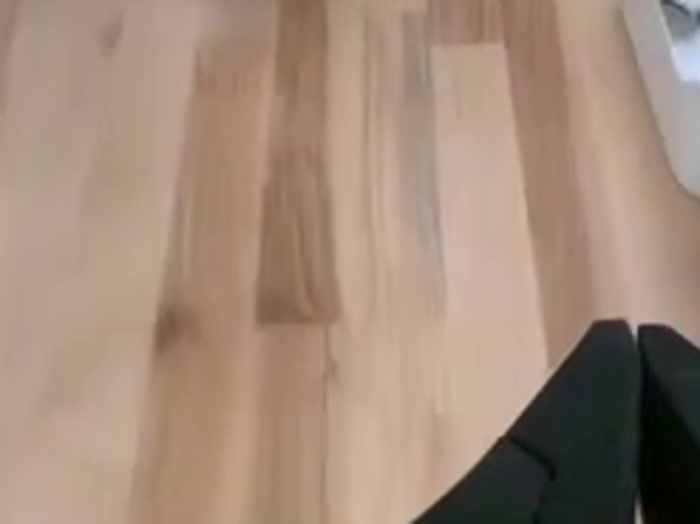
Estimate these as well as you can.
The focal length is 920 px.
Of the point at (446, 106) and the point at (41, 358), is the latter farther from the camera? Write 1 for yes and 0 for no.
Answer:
0
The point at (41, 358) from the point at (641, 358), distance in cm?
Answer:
38.5cm
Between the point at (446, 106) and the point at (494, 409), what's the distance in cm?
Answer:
18.2cm
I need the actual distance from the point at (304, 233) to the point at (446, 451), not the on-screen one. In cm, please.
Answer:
13.2cm
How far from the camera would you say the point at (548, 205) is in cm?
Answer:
46.5cm
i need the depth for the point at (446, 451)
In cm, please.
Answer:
39.8cm
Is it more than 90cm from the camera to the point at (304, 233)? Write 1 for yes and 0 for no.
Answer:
0
